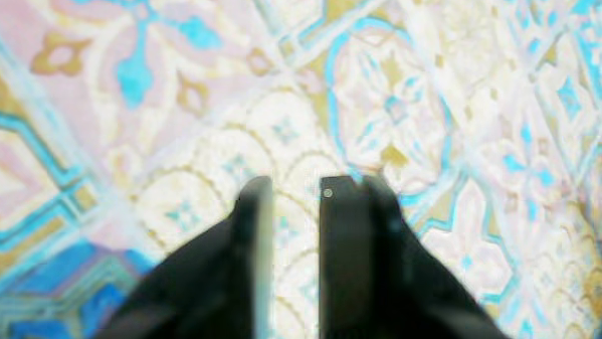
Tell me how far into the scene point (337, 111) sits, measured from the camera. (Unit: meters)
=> 0.239
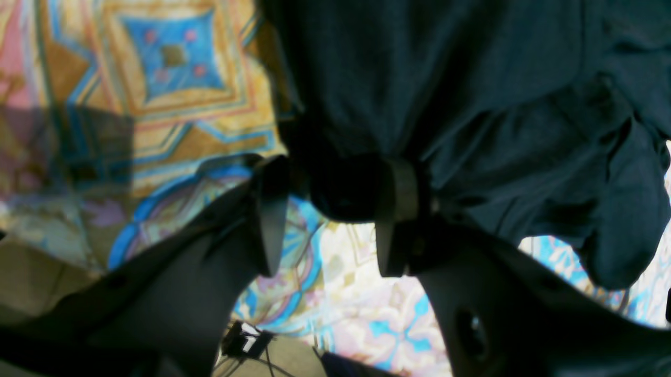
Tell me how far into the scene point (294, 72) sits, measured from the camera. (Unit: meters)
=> 0.122
